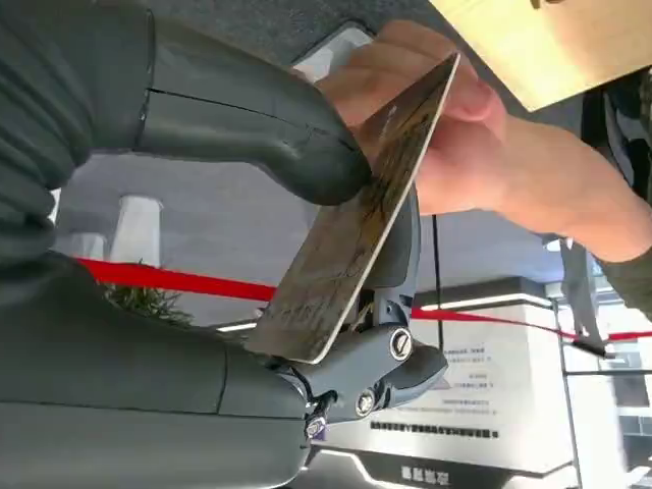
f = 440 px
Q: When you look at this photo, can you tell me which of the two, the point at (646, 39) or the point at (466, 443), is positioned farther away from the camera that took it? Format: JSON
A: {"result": "point at (466, 443)"}
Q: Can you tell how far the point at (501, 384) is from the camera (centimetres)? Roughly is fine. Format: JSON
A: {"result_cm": 472}
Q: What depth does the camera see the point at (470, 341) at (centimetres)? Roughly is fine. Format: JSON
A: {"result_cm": 507}
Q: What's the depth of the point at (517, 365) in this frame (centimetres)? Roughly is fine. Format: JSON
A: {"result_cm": 466}
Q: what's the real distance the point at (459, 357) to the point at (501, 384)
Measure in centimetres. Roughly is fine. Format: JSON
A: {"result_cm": 57}
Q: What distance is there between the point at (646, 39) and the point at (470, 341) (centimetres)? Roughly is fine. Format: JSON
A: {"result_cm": 500}
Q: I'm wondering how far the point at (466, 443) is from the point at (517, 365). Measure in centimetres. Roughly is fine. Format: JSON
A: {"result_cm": 106}
